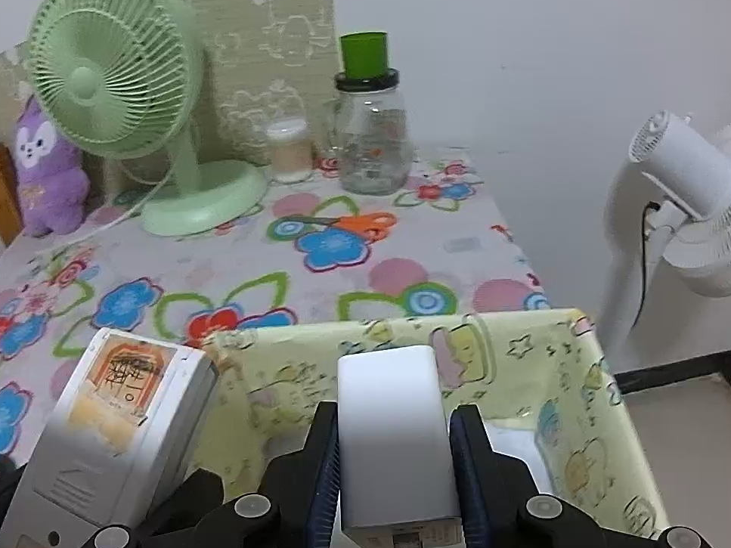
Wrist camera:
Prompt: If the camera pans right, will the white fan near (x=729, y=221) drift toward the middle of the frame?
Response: yes

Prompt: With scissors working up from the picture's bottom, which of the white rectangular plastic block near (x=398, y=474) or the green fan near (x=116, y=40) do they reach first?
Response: the white rectangular plastic block

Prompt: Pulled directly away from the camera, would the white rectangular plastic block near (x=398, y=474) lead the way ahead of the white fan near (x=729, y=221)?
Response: no

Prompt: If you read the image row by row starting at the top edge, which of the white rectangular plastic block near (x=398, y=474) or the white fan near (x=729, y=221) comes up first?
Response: the white fan

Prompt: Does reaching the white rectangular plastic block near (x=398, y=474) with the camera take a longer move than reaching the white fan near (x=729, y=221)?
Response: no

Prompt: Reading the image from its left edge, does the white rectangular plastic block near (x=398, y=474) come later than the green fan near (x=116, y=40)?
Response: yes

